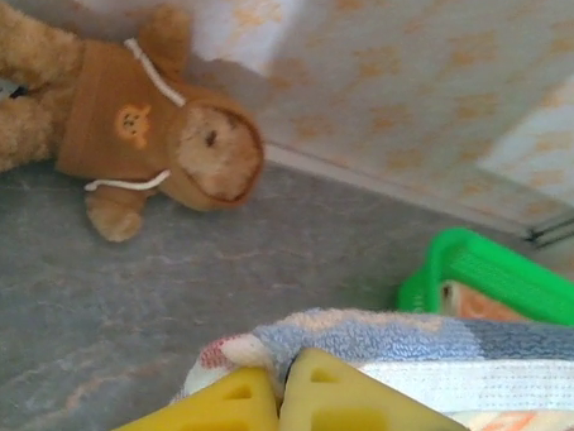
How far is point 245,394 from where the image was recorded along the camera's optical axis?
0.260 ft

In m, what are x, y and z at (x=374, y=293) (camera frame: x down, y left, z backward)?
(0.093, -0.105, -0.600)

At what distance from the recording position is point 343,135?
0.622 m

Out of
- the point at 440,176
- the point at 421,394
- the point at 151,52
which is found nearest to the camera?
the point at 421,394

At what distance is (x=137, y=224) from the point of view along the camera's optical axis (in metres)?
0.454

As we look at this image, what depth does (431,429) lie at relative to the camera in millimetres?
67

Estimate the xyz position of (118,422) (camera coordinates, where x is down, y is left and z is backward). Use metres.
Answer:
(0.169, 0.138, -0.407)

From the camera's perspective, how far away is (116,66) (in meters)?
0.424

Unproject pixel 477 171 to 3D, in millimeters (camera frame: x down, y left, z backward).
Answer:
(-62, -266, -699)

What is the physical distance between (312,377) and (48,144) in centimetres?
39.4

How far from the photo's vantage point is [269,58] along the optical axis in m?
0.503

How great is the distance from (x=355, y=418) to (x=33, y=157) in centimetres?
40.8

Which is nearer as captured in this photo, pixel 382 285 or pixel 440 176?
pixel 382 285

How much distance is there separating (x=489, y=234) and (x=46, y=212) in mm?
644

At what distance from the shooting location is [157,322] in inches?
17.90

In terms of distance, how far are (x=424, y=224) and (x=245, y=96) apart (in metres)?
0.312

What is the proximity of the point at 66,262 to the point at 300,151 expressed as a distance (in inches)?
12.58

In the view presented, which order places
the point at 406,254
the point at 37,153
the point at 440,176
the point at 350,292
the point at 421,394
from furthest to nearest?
the point at 440,176 → the point at 406,254 → the point at 350,292 → the point at 37,153 → the point at 421,394

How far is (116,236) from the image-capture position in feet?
1.461

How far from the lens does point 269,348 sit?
9.0 centimetres

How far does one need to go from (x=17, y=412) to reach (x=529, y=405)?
1.253 ft

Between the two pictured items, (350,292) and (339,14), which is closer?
(339,14)

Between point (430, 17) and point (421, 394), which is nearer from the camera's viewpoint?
point (421, 394)
